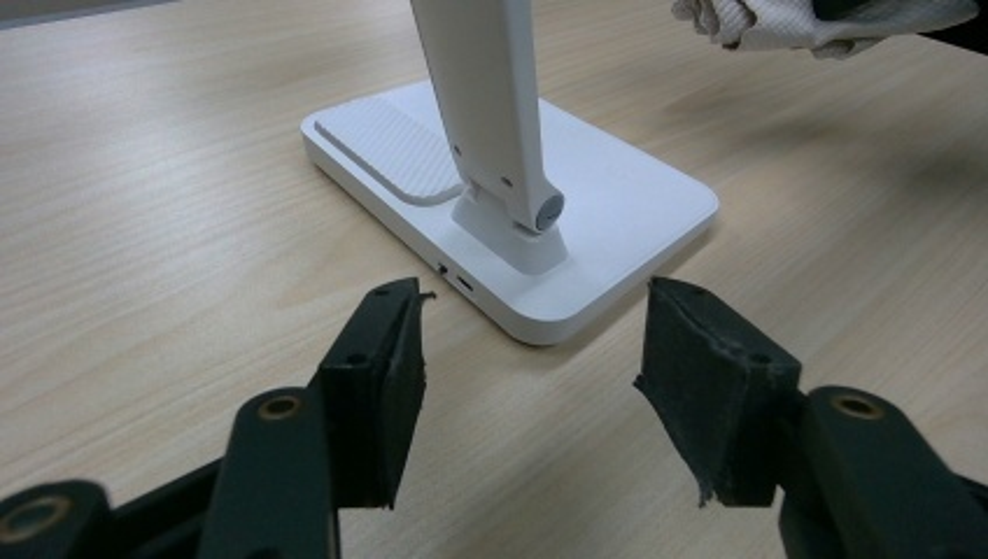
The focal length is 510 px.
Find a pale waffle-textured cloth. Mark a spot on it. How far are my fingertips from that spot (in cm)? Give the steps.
Where the fingertips would meet: pixel (536, 313), depth: about 11.4 cm
Pale waffle-textured cloth: pixel (742, 24), depth: about 23.0 cm
Ahead = object depth - fingertip depth = 23.0 - 11.4 = 11.6 cm
Right of the fingertips: about 10.5 cm
Down from the fingertips: about -12.5 cm
Distance = sqrt(ahead^2 + right^2 + down^2) = sqrt(11.6^2 + 10.5^2 + (-12.5)^2) = 20.0 cm
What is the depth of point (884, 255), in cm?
22.1
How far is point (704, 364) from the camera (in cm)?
8.0
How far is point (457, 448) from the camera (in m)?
0.153
